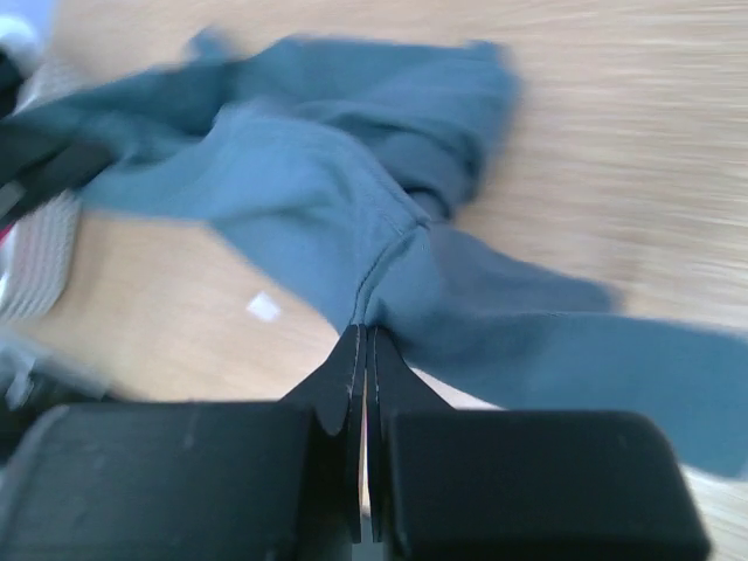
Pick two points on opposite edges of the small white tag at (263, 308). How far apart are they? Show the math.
True span ≈ 3.1 cm
Endpoints: (253, 298), (274, 319)
Span in pixels = sqrt((274 - 253)^2 + (319 - 298)^2) = 30 px
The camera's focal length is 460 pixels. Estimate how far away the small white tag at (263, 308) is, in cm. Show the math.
Distance from the camera = focal length * true span / span in pixels = 460 * 3.1 / 30 = 47.5 cm
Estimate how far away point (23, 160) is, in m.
0.276
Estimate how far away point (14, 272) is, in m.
0.495
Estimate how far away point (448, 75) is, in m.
0.359
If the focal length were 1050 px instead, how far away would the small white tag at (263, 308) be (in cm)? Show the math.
Distance from the camera = focal length * true span / span in pixels = 1050 * 3.1 / 30 = 108.5 cm
